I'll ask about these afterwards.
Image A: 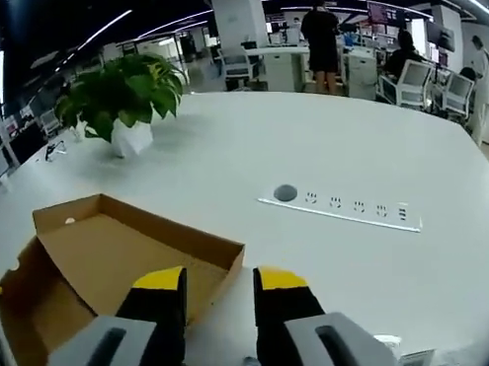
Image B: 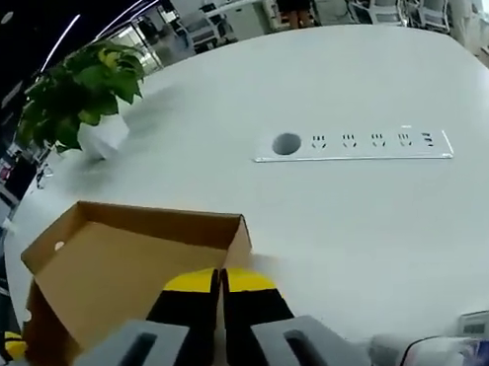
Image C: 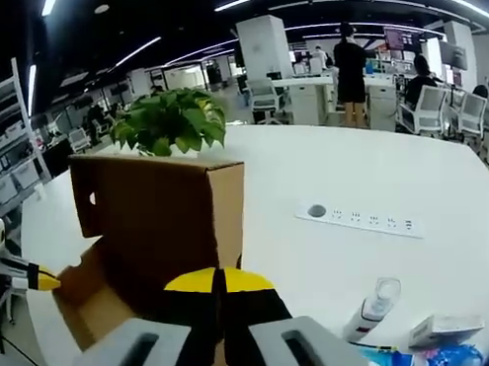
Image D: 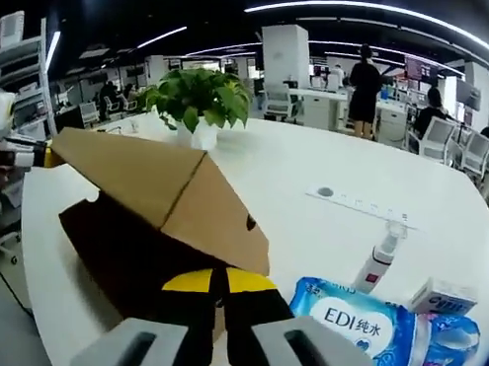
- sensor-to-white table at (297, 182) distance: 52 centimeters
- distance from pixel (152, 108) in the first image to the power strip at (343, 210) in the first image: 49 centimeters
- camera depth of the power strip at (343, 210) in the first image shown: 30 centimeters
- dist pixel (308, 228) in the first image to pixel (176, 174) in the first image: 29 centimeters
